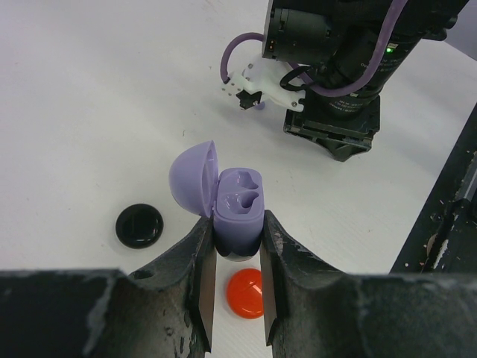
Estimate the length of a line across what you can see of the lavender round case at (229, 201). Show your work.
Real size ~ 4.6 cm
Edge pixels: (187, 150), (259, 238)
Size in pixels = sqrt((259 - 187)**2 + (238 - 150)**2) = 114 px
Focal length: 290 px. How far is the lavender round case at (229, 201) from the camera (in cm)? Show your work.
Distance from the camera = focal length * real size / size in pixels = 290 * 4.6 / 114 = 11.7 cm
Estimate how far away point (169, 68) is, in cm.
42.6
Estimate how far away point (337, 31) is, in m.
0.215
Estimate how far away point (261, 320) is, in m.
0.299
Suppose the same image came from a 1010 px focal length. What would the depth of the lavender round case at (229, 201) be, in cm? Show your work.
Distance from the camera = focal length * real size / size in pixels = 1010 * 4.6 / 114 = 40.8 cm
